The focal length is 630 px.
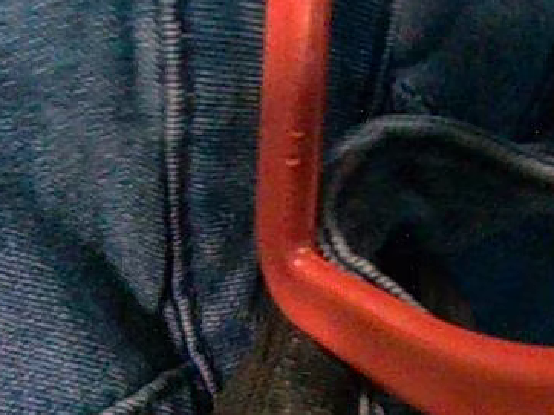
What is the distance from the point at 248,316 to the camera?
3.39 inches

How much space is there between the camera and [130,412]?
80 millimetres

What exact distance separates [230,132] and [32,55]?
1.05 inches

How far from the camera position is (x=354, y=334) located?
6.2 centimetres

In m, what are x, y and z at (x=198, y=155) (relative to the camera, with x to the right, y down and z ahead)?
(-0.010, -0.006, 0.079)

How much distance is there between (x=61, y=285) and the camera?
0.08 meters

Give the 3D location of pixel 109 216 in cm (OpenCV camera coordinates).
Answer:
(-2.2, 0.1, 8.3)

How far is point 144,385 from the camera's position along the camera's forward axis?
8.2 centimetres

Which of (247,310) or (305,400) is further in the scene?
(247,310)

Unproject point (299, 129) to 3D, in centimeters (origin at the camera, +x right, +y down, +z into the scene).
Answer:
(0.2, -0.8, 6.7)

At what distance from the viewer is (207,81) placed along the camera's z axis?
0.253 feet

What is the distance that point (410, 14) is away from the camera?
0.261 ft

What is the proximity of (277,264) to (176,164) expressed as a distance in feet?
0.07

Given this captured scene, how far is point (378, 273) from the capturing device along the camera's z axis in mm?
69

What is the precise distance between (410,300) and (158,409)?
3.9 centimetres

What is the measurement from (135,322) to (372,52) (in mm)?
47

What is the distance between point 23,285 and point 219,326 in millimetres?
26

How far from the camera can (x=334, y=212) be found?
74mm
